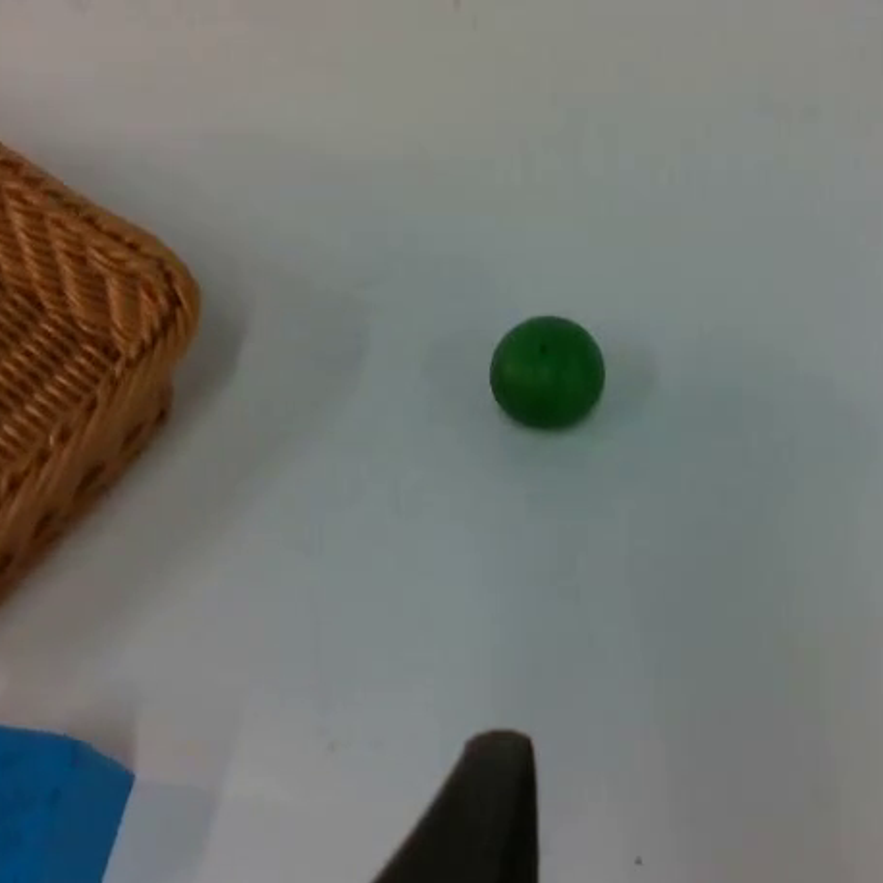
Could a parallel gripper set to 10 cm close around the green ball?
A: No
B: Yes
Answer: B: Yes
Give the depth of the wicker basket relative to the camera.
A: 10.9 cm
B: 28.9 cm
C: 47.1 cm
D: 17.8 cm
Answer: C: 47.1 cm
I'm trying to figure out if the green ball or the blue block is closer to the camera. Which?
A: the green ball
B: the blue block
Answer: B: the blue block
